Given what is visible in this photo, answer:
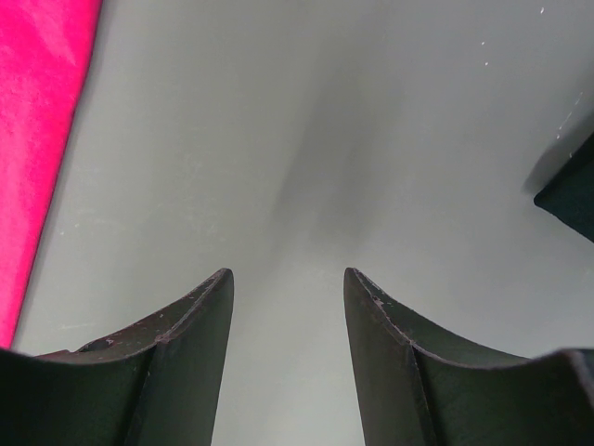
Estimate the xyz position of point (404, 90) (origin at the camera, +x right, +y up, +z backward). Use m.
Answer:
(0.049, 0.062, -0.167)

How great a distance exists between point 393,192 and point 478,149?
4.5 centimetres

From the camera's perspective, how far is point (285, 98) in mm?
170

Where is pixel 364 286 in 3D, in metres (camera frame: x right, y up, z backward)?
(0.022, -0.020, -0.118)

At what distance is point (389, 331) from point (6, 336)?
24.6 centimetres

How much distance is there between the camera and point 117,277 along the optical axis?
0.21 metres

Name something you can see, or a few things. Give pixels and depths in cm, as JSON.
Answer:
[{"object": "shirt", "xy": [42, 130], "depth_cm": 17.3}]

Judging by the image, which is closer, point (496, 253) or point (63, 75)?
point (63, 75)

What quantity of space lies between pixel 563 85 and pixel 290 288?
0.541 ft

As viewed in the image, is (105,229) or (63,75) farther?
(105,229)

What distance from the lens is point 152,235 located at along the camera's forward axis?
198 mm

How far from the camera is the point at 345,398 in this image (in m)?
0.23

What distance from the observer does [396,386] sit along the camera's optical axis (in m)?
0.07

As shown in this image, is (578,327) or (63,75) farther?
(578,327)

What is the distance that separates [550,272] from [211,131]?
0.19m

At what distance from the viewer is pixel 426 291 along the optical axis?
7.97 inches

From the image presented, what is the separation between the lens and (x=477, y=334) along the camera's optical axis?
211 mm

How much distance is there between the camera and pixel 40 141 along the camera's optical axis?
174mm
